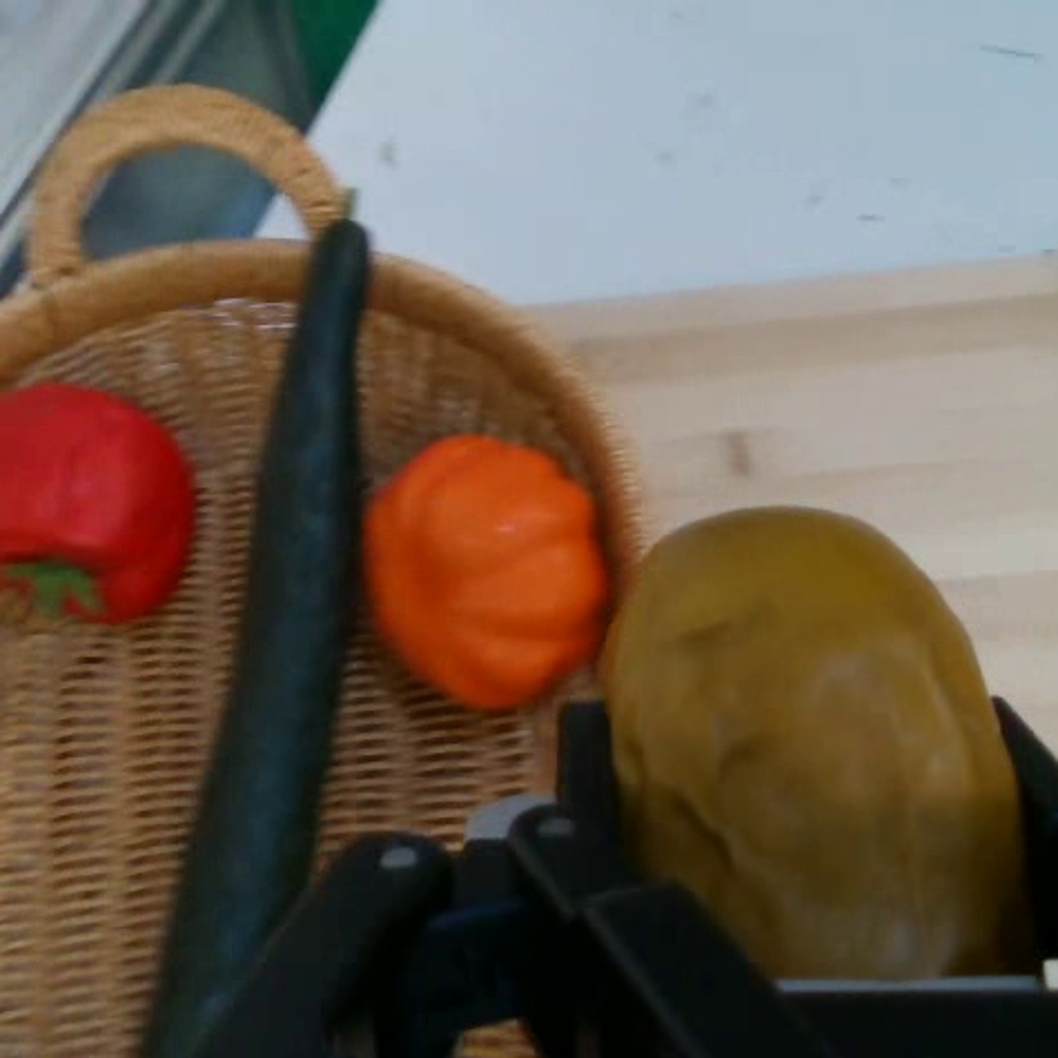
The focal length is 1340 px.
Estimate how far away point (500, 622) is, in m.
0.380
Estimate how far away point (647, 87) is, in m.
0.604
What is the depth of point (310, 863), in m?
0.367
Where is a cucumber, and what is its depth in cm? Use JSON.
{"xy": [279, 647], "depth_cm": 37.8}
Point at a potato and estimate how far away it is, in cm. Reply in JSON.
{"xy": [802, 738], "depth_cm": 15.0}
